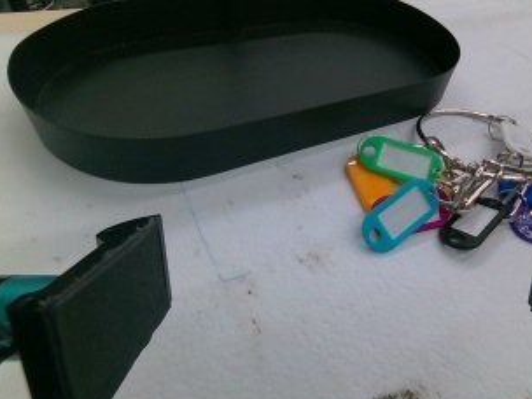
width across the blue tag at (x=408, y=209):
2.1 cm.
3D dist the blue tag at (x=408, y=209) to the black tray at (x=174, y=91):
17.1 cm.
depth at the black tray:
25.1 cm.
